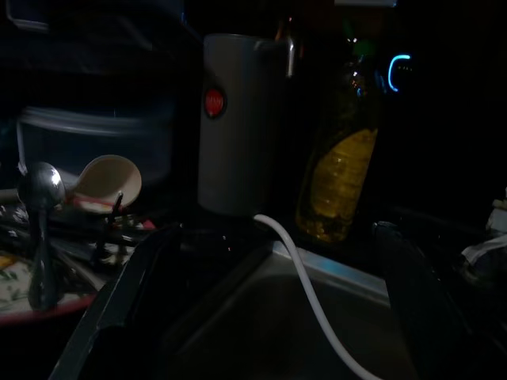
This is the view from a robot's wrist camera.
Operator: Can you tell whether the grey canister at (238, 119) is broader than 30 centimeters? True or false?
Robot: false
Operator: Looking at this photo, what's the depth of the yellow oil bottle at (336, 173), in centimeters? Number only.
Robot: 44.7
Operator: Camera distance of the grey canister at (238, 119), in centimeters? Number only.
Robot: 42.1
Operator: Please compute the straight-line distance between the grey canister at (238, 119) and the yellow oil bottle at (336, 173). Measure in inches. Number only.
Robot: 6.1
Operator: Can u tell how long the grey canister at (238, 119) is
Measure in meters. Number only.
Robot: 0.239
